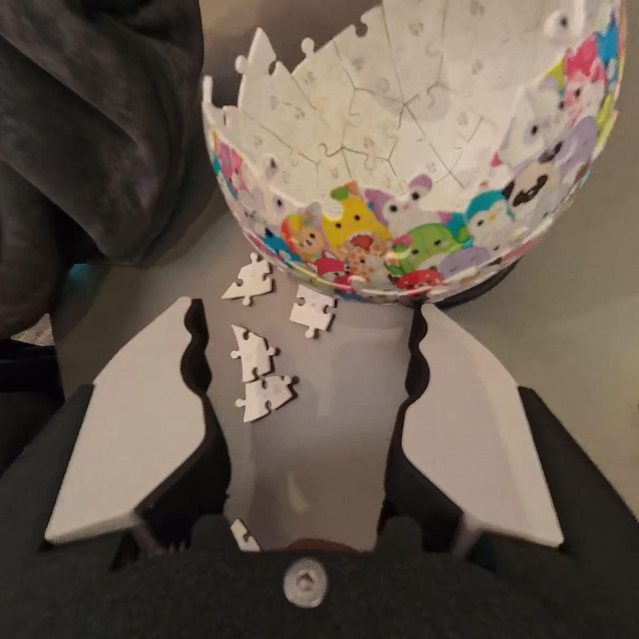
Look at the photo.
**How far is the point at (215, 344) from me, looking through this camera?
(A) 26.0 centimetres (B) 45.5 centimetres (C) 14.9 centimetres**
A

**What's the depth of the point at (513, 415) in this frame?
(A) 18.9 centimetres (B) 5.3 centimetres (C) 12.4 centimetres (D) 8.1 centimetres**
D

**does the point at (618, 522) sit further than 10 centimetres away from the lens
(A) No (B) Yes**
A

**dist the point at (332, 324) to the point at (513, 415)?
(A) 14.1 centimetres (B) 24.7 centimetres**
A

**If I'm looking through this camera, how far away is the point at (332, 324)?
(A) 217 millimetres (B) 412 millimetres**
A

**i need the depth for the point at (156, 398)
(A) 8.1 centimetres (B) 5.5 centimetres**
A

